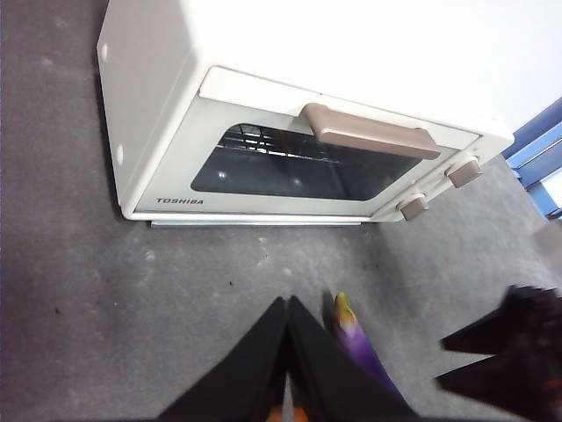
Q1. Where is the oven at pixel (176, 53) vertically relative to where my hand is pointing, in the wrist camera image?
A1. up: 76 millimeters

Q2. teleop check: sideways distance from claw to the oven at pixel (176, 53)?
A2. left: 67 millimeters

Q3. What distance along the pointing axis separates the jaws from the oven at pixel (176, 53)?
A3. about 151 millimeters

